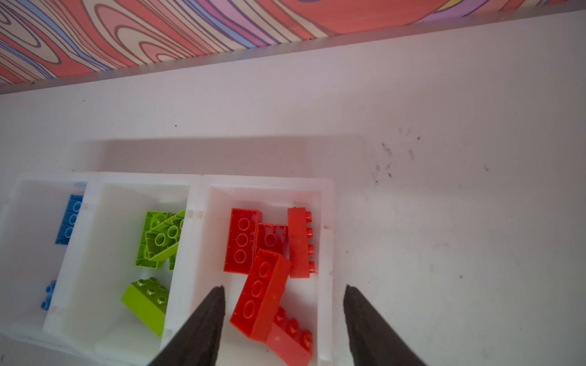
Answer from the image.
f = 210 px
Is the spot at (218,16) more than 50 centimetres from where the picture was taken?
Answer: no
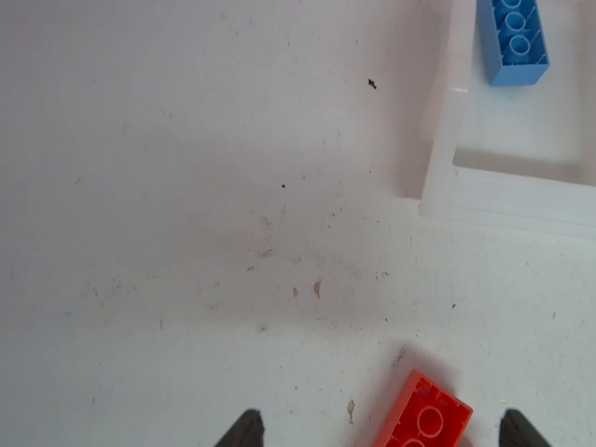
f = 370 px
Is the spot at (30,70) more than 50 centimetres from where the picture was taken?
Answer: no
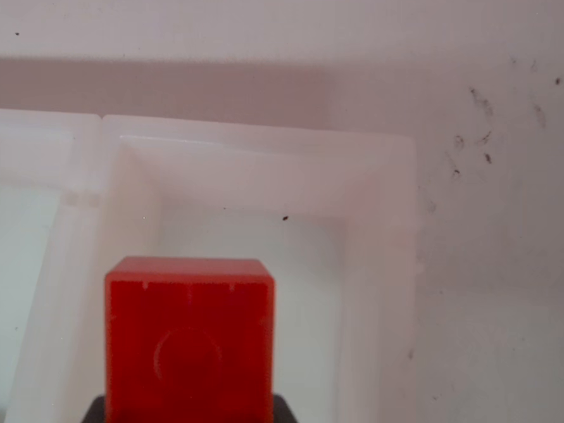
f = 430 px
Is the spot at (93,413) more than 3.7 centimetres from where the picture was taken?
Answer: yes
